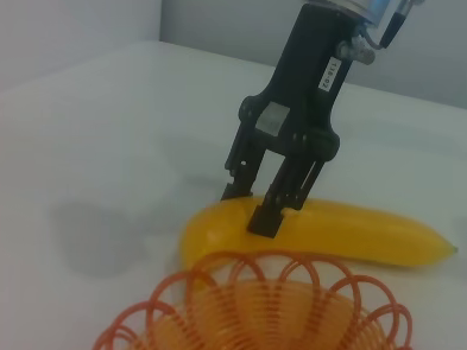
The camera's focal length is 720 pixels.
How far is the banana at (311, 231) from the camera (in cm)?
53.3
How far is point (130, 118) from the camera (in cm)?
75.9
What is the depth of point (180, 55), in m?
1.01
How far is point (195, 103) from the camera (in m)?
0.82
